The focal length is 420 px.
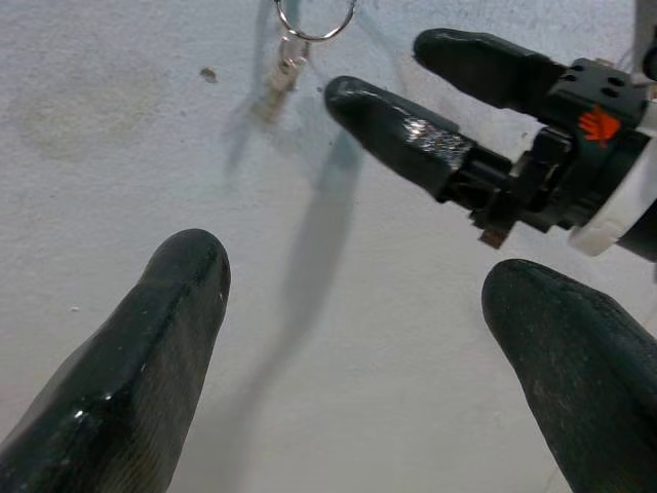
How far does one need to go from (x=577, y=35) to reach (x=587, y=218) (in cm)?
17.7

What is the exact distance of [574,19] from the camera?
0.25 m

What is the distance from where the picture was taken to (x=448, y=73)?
21.4cm

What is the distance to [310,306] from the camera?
12.73 inches

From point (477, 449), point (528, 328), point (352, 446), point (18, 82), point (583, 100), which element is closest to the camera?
point (528, 328)

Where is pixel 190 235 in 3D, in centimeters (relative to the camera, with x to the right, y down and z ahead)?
(-3.3, -0.2, 9.5)

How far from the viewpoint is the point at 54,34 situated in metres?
0.19

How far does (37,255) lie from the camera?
0.25 m

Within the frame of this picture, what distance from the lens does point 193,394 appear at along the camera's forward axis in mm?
78

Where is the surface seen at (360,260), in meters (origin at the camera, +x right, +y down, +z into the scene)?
(0.021, 0.012, 0.311)

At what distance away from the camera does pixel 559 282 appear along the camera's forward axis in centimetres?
8.2

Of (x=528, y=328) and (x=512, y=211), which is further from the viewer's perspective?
(x=512, y=211)

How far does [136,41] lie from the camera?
20.3 cm

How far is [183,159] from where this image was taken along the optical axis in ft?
0.79

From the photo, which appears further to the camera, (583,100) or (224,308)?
(583,100)

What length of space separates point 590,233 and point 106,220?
0.814 ft

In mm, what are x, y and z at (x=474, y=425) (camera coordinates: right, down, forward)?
(162, 206, 471)

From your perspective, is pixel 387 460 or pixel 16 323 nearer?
pixel 16 323

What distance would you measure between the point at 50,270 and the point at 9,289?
2.8 cm

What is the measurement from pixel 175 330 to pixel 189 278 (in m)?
0.01

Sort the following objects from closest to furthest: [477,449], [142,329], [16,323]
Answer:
[142,329] < [16,323] < [477,449]

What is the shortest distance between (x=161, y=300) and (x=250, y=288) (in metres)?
0.23

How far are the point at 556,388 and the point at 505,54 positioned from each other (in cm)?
17.2
